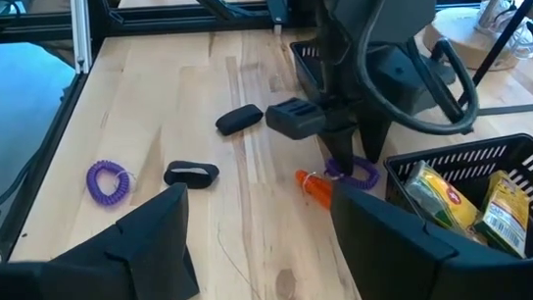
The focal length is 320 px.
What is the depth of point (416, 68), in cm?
24.8
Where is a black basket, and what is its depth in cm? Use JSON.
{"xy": [465, 162], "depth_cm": 31.2}
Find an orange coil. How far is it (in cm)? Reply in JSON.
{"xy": [314, 186], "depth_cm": 32.6}
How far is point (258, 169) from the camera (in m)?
0.356
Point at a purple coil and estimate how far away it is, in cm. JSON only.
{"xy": [104, 165], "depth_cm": 35.4}
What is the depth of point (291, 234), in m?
0.302
